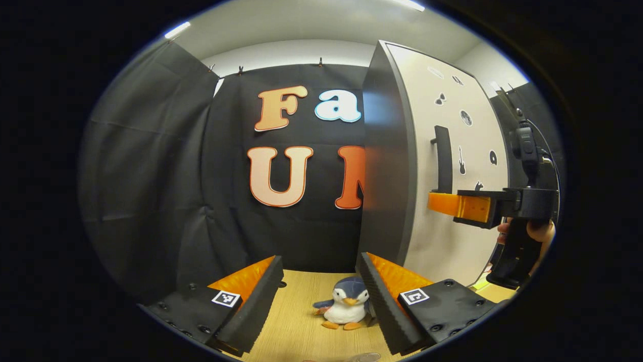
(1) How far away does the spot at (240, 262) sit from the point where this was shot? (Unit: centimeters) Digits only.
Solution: 72.6
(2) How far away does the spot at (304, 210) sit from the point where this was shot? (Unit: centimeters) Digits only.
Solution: 71.0
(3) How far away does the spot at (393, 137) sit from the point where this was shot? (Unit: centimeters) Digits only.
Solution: 32.0
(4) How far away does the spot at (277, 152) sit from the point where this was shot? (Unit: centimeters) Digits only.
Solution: 72.9
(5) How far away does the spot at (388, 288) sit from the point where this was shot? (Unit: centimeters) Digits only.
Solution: 7.8
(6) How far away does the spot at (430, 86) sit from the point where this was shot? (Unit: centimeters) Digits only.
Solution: 22.8
